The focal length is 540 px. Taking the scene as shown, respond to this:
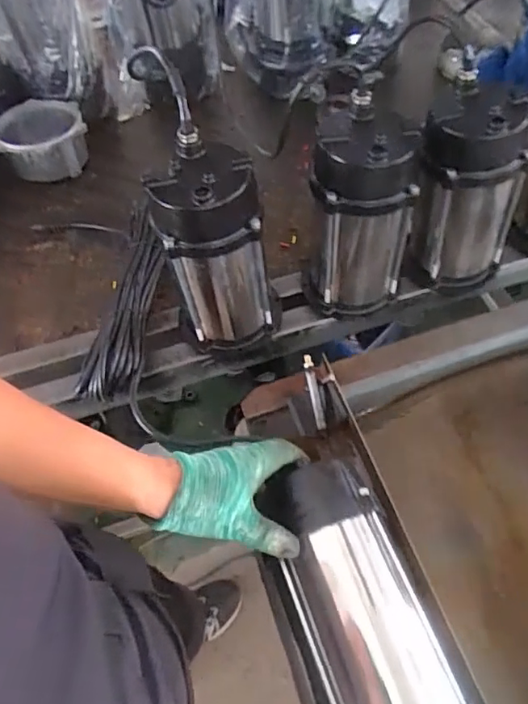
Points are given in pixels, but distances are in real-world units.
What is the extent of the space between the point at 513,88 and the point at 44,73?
2.784ft

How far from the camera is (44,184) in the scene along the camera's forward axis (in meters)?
0.970

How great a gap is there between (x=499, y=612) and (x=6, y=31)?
3.999 feet

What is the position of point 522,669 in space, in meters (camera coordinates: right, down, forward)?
(0.327, 0.400, 0.677)

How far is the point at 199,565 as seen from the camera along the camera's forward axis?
1427mm

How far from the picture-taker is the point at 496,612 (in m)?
0.698

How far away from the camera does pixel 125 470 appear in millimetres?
455

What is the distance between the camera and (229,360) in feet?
2.527

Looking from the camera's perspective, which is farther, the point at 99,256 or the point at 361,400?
the point at 99,256

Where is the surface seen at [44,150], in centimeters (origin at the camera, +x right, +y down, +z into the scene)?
(-37.9, -34.9, 95.2)

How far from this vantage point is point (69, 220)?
3.062 feet

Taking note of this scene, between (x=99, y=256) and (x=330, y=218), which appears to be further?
(x=99, y=256)

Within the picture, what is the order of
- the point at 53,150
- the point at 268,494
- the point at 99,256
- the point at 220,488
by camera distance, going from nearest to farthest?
the point at 220,488 → the point at 268,494 → the point at 99,256 → the point at 53,150

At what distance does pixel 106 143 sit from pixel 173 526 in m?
0.794

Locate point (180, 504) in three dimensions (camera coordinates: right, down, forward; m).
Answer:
(-0.068, 0.126, 0.456)

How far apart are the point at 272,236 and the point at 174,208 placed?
0.298m

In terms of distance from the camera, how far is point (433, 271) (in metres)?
0.760

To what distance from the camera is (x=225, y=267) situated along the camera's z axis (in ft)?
2.021

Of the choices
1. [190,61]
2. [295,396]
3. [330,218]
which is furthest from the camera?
[190,61]

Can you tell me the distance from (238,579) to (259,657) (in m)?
0.182

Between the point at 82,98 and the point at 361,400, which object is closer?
the point at 361,400

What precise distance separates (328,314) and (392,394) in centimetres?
14.9

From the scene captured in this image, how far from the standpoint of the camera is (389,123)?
617mm
